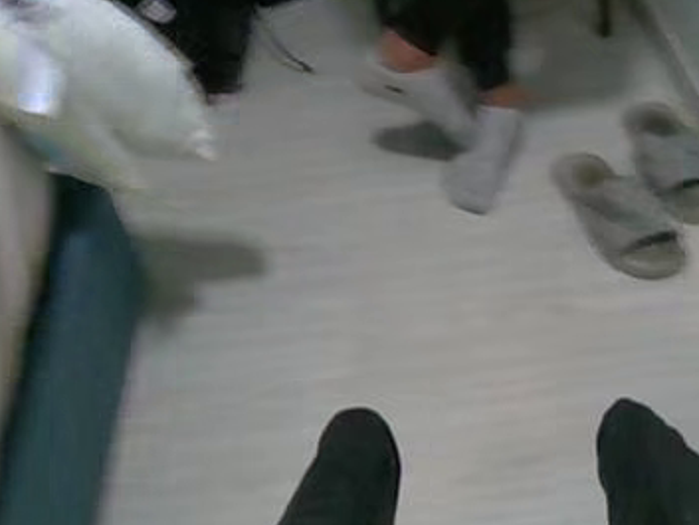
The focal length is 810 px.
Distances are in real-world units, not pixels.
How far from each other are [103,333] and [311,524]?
994 millimetres

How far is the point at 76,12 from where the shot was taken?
0.861m

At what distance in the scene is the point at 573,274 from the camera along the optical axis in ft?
3.584

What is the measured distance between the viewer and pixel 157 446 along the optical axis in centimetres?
100.7

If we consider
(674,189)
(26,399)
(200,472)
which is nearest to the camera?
(26,399)

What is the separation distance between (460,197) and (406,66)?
0.203m

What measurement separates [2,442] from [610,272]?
2.515ft

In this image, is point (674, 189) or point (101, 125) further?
point (674, 189)

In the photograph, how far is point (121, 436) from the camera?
3.371ft

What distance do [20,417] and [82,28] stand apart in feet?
1.279

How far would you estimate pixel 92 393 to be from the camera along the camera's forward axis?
95.9 cm

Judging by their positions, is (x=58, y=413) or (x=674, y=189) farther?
(x=674, y=189)

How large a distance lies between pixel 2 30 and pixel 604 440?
80.6 centimetres

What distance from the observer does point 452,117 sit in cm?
122.0

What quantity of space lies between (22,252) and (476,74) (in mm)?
709

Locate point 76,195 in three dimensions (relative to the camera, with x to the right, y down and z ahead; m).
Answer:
(-0.322, -0.077, 1.007)

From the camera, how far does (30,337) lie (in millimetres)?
854

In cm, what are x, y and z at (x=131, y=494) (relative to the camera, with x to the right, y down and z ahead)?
(-25.9, 27.8, 96.7)

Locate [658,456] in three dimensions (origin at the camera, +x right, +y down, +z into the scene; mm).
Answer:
(33, 21, 82)

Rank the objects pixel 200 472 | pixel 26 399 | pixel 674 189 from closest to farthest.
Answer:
pixel 26 399 < pixel 200 472 < pixel 674 189

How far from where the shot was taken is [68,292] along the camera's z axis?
0.932 meters

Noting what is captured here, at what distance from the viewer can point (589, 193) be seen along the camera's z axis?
1.136 metres
